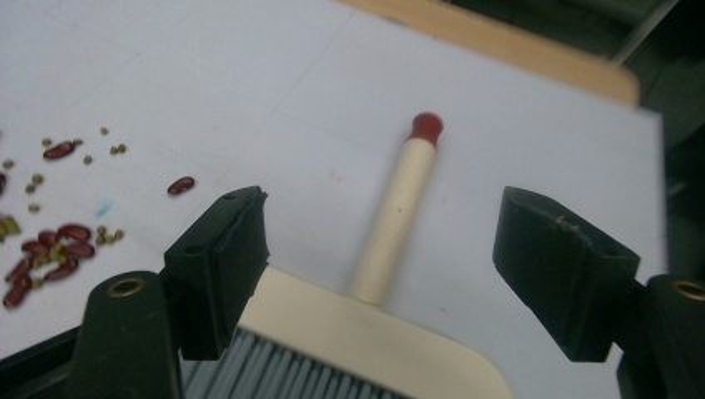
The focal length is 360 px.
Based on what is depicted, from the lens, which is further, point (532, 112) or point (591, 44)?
point (591, 44)

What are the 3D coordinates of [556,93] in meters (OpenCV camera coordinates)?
(0.175, -0.091, 0.309)

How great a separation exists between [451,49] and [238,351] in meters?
0.296

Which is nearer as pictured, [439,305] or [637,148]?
[439,305]

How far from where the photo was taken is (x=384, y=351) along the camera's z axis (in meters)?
0.163

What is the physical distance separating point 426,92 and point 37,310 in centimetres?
28.1

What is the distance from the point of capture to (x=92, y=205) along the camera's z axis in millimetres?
208

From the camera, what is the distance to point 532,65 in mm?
344

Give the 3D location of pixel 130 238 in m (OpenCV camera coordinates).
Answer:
(-0.123, 0.022, 0.200)

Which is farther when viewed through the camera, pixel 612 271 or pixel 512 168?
pixel 512 168

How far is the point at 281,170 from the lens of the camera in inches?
9.29

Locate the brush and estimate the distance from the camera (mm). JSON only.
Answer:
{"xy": [391, 275], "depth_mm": 204}

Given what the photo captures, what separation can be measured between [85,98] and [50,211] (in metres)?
0.090

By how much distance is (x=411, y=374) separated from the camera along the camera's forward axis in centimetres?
15.9

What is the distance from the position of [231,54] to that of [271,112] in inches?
2.80

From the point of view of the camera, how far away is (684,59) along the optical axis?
4.130ft

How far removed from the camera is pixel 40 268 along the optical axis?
0.606ft

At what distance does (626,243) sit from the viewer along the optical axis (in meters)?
0.239
